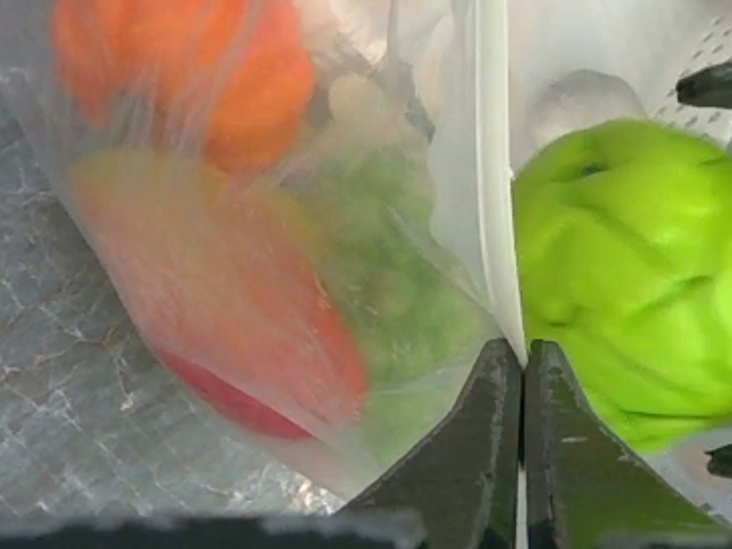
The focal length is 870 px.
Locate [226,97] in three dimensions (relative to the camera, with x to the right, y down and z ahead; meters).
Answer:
(-0.042, -0.056, 0.287)

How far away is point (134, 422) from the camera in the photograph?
0.36 meters

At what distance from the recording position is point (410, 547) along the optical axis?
38mm

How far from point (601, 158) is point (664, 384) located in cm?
4.4

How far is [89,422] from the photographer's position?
1.178ft

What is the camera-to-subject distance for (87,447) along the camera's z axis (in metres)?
0.36

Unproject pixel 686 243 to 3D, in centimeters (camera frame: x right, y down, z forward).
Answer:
(5.8, -0.6, 15.0)

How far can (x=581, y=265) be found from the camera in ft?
0.52

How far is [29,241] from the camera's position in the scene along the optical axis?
0.35 metres

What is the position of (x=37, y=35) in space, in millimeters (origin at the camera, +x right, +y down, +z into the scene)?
(-116, -87, 339)

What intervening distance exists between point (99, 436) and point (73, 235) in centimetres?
7.8

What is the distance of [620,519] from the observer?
74 millimetres

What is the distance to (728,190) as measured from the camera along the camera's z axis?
0.15 metres

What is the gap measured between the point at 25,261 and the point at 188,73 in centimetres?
10.7

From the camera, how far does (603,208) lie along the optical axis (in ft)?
0.52

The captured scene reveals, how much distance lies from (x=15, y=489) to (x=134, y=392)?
51 mm

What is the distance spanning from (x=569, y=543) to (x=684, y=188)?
103 mm
